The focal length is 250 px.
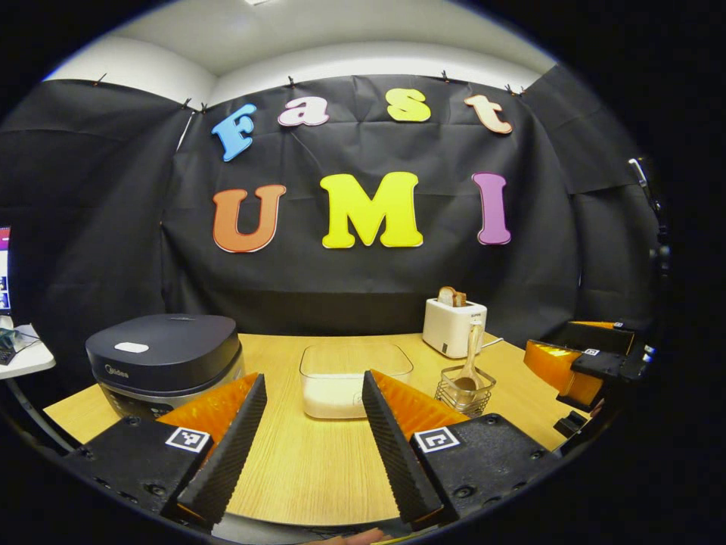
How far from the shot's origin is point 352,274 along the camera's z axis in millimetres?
780

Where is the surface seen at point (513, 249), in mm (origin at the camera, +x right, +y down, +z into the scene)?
(540, -91, 727)

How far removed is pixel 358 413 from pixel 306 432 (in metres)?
0.09

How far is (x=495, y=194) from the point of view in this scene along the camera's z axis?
2.366 ft

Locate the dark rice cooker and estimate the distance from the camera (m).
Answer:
[165,363], 0.148 m

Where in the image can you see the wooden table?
(307, 468)

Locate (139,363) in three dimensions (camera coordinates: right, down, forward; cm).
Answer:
(-19.9, 9.8, 13.1)

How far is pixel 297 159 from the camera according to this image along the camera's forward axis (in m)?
0.77

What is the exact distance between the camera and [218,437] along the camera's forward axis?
61 mm

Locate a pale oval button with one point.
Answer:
[131, 348]

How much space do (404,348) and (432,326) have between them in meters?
0.11

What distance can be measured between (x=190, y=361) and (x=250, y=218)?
72.0 cm

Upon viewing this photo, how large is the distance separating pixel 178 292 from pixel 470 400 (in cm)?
103.5

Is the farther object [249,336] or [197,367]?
[249,336]

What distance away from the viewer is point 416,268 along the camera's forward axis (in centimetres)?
77.4

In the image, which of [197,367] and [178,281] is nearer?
[197,367]

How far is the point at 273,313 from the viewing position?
0.79m

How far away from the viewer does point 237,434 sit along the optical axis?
0.07 metres

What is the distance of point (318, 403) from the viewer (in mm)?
302

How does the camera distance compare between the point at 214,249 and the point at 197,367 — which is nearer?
the point at 197,367
